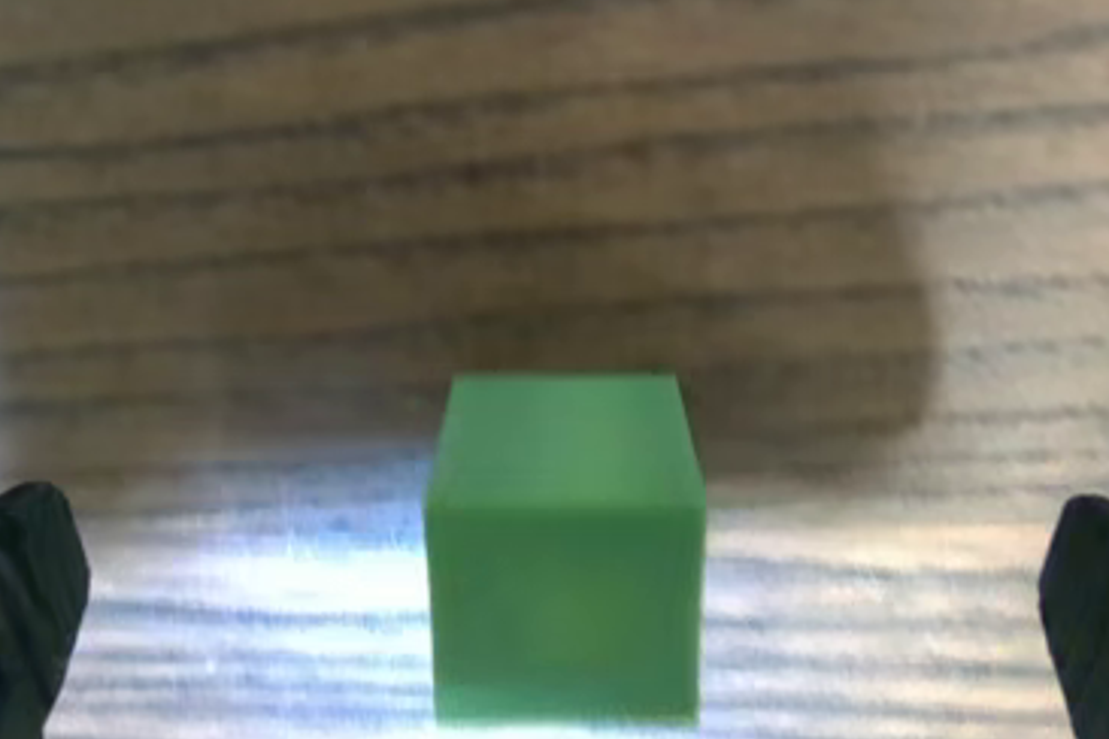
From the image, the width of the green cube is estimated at 2.6 cm.
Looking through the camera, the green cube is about 9.5 cm away.
